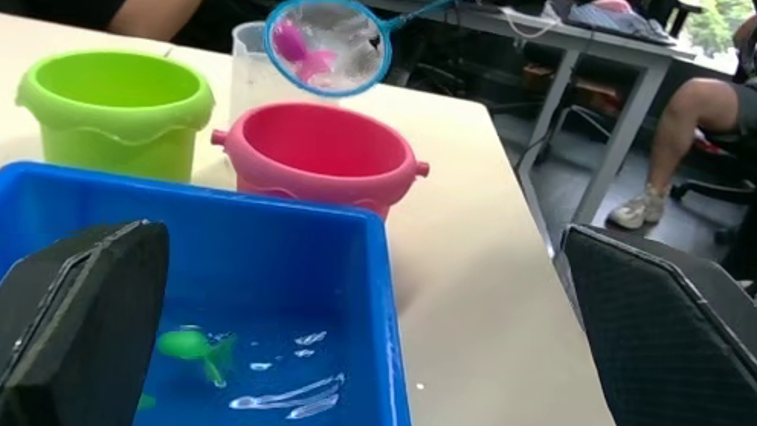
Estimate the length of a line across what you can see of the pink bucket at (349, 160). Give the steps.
Actual span ≈ 13.5 cm
Edge pixels: (212, 134), (425, 175)
Apparent span = √((425 − 212)² + (175 − 134)²) = 217 px
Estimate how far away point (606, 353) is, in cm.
8.8
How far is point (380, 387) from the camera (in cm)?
22.4
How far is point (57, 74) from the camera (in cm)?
39.6
